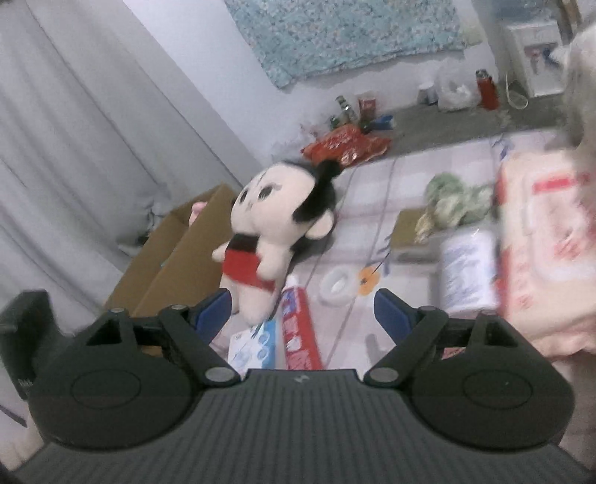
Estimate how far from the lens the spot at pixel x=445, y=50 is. 3.5 ft
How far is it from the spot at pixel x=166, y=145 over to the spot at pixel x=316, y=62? 3.6 ft
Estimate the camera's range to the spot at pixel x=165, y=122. 5.2 ft
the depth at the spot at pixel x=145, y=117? 4.9 ft
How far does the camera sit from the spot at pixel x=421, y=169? 1.2 ft
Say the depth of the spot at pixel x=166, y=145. 5.3 ft
